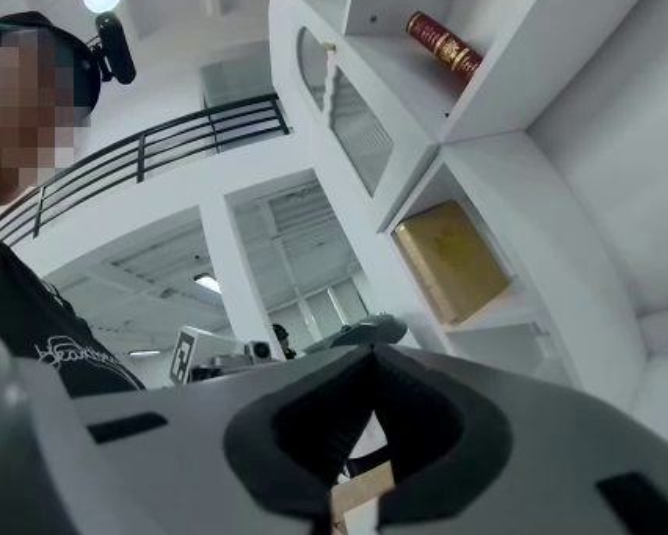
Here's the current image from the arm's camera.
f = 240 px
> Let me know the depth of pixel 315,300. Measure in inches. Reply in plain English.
Looking through the camera, pixel 315,300 is about 210.5 in away.
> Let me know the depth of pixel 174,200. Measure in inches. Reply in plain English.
Looking through the camera, pixel 174,200 is about 68.0 in away.
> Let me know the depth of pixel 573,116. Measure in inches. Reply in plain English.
Looking through the camera, pixel 573,116 is about 8.5 in away.
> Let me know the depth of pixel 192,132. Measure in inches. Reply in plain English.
Looking through the camera, pixel 192,132 is about 87.1 in away.
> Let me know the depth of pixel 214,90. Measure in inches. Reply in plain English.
Looking through the camera, pixel 214,90 is about 110.5 in away.
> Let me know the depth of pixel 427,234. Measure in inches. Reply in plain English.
Looking through the camera, pixel 427,234 is about 17.1 in away.
